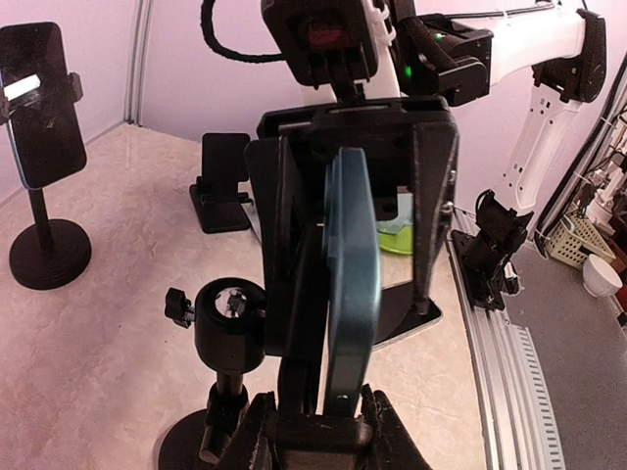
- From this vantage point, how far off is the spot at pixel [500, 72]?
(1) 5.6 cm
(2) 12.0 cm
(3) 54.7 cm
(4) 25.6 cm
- (4) 25.6 cm
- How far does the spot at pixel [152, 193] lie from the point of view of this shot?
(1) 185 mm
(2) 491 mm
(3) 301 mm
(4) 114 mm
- (2) 491 mm
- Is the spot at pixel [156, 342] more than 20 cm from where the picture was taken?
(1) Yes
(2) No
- (1) Yes
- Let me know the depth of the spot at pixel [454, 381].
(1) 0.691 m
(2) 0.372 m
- (2) 0.372 m
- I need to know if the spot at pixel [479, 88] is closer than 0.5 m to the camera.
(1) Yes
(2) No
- (1) Yes
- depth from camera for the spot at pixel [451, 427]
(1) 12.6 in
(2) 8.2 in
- (1) 12.6 in
